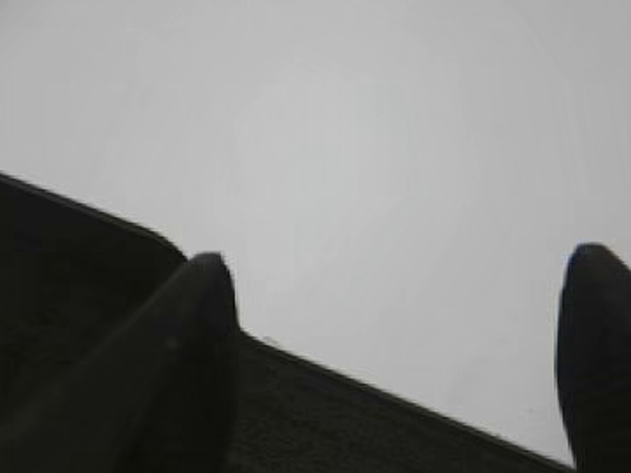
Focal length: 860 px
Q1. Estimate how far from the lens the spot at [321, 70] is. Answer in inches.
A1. 14.1 in

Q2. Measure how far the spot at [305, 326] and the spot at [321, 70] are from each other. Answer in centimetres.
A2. 10.8 cm

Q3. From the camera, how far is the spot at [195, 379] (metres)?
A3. 0.102 m

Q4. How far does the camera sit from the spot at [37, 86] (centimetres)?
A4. 37.0 cm

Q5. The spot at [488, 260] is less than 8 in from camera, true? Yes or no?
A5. no

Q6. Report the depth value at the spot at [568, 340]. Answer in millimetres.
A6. 114 mm

